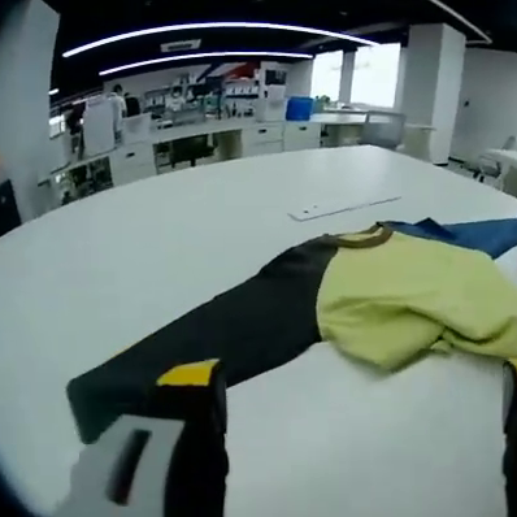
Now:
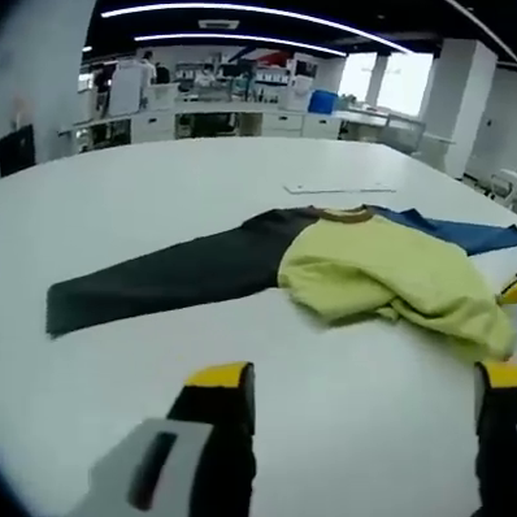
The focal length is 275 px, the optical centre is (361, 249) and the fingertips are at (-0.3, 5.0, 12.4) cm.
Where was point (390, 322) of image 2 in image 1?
[444, 356]
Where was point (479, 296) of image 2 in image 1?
out of view
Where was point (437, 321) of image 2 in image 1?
[490, 346]
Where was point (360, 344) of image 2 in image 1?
[417, 387]
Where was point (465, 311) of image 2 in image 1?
out of view
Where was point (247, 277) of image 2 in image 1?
[287, 335]
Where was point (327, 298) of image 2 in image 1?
[377, 344]
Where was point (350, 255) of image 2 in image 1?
[385, 288]
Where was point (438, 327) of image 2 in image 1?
[493, 352]
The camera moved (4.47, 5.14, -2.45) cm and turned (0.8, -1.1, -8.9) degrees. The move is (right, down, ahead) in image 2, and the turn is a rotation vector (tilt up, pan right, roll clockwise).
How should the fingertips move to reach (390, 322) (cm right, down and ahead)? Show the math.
In image 1: (444, 356)
Lens distortion: too large to triangulate
Depth by eye ≈ 30.1 cm
Right of the camera ≈ 3.3 cm
Down from the camera ≈ 8.2 cm
From the fingertips = (right, down, depth) - fingertips = (3.3, 8.2, 30.1) - (-0.3, 5.0, 12.4) = (3.6, 3.2, 17.7) cm
Is that point where the fingertips would close? no
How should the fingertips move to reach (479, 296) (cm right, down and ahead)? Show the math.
In image 1: out of view, so can't triangulate
Depth by eye ≈ 29.3 cm
Right of the camera ≈ 13.7 cm
Down from the camera ≈ 5.4 cm
From the fingertips = (right, down, depth) - fingertips = (13.7, 5.4, 29.3) - (-0.3, 5.0, 12.4) = (14.0, 0.4, 16.9) cm
Is that point where the fingertips would close? no
